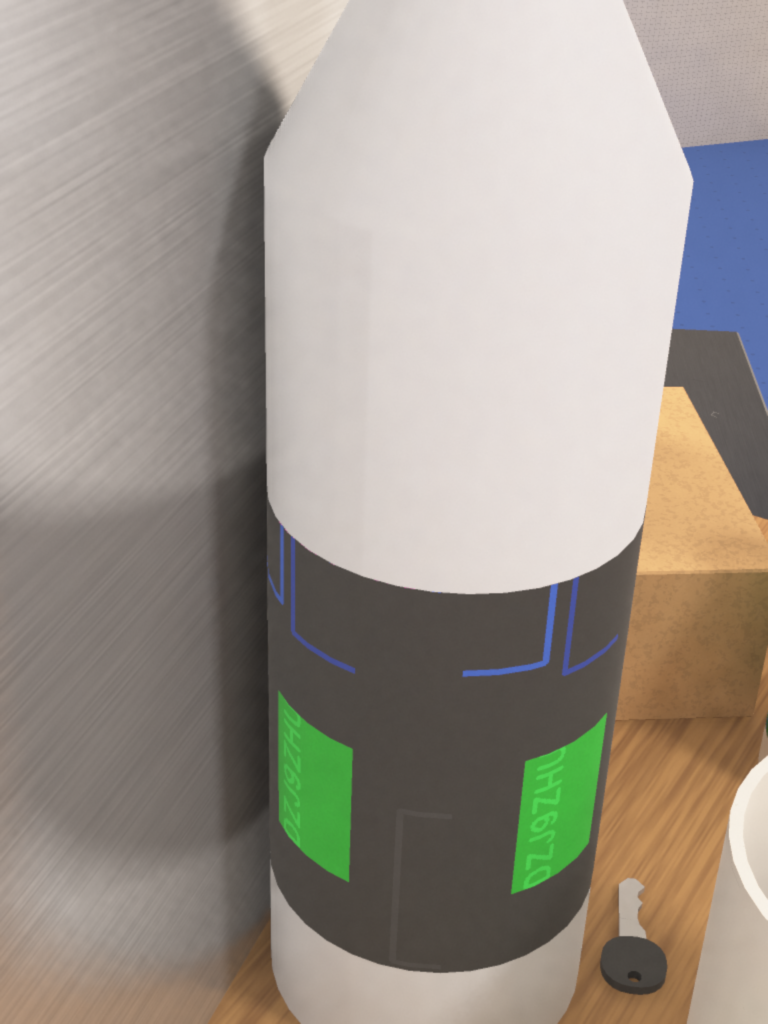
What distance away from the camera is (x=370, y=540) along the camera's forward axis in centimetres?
31.8

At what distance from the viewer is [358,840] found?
0.363 m

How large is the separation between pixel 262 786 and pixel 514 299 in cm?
18.2

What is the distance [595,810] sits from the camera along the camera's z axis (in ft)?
1.253

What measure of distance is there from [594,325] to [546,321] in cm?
1.1

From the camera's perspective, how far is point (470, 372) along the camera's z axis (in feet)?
0.957

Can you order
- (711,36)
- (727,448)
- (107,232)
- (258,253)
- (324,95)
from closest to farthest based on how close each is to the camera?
(107,232)
(324,95)
(258,253)
(727,448)
(711,36)

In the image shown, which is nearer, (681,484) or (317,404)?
(317,404)

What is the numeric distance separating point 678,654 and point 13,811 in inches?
11.23

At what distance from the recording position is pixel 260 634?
15.23 inches

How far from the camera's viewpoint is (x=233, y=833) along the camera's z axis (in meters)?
0.400

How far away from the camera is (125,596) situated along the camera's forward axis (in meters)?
0.308

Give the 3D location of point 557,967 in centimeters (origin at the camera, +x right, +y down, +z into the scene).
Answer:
(4.5, 11.9, 40.1)

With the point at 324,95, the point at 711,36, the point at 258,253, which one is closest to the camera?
the point at 324,95

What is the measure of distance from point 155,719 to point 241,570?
4.6 cm

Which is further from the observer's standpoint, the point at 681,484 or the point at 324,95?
the point at 681,484

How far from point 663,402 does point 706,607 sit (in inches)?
4.64

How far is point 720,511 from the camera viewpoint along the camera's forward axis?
1.732ft

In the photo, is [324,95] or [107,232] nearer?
[107,232]

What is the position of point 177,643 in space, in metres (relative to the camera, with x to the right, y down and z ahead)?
(-0.046, 0.029, 0.338)

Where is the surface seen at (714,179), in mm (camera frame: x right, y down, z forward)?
(798, -803, 3691)

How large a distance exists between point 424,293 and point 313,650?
0.096 m

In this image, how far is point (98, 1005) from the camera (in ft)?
1.116
